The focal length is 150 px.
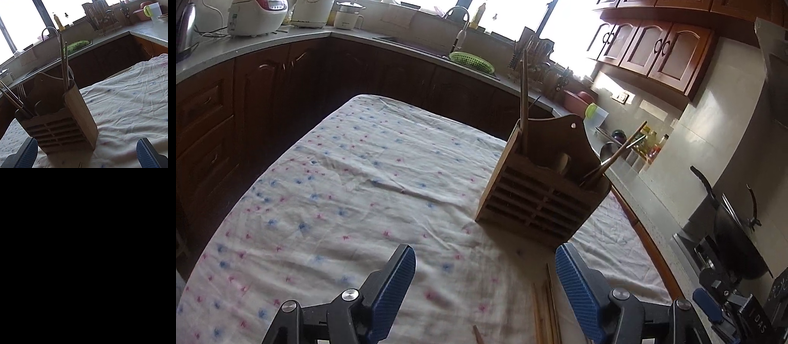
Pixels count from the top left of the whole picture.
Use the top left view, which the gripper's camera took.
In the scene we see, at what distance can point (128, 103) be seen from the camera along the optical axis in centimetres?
40.2

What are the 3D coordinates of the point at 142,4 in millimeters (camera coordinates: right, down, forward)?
(624, -876, 1427)

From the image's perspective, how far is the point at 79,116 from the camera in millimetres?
295

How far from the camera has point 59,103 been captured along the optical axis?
32.4 cm

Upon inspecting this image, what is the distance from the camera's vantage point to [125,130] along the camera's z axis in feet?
1.038

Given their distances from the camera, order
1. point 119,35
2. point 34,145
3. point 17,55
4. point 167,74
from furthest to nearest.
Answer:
point 17,55
point 119,35
point 167,74
point 34,145

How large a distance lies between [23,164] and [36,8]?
85.95 inches

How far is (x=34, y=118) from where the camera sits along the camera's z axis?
1.010ft

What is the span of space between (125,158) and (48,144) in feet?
0.608

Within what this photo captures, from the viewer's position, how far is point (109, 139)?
31.4 centimetres

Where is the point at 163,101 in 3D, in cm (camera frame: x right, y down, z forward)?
(19.3, 4.0, 33.8)

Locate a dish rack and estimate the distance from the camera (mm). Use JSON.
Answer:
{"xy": [100, 16], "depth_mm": 1510}

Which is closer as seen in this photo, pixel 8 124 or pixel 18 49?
pixel 8 124

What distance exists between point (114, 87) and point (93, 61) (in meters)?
0.859

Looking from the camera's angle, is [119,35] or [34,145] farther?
[119,35]

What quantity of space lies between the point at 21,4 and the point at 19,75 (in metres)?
1.035

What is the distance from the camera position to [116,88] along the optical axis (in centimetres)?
50.0

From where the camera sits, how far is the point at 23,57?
75.68 inches
